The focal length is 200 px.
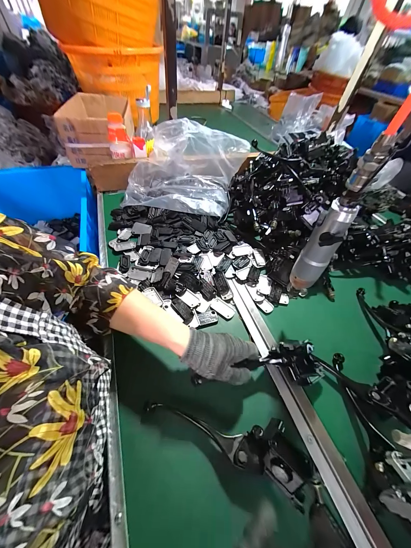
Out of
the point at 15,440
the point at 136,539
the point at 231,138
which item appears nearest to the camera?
the point at 15,440

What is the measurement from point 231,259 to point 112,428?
38.7cm

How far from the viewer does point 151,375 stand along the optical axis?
33.2cm

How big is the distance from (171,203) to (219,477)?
0.562 metres

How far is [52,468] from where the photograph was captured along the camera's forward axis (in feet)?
0.513

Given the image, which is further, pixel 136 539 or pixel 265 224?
pixel 265 224

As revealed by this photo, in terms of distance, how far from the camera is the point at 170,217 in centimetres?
58.2

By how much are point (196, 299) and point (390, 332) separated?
0.386m

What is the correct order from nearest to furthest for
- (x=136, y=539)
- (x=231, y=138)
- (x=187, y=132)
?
1. (x=136, y=539)
2. (x=187, y=132)
3. (x=231, y=138)

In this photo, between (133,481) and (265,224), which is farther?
(265,224)

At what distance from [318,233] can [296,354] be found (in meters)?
0.195

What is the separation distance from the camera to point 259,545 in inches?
6.47

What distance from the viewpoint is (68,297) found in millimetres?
245

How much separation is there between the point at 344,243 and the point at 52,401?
24.53 inches

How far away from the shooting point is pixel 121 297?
11.55 inches

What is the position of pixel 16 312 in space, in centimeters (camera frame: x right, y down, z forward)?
(-17.4, 3.5, 18.2)

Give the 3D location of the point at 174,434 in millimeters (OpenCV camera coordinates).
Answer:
(-45, 232, 285)

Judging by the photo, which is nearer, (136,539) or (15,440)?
(15,440)

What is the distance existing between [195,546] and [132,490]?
0.305 feet

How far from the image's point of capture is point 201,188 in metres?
0.622

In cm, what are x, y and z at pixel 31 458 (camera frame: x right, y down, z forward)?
(-13.2, 14.0, 14.9)

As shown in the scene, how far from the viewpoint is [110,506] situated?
0.775 ft

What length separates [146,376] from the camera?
1.081 ft
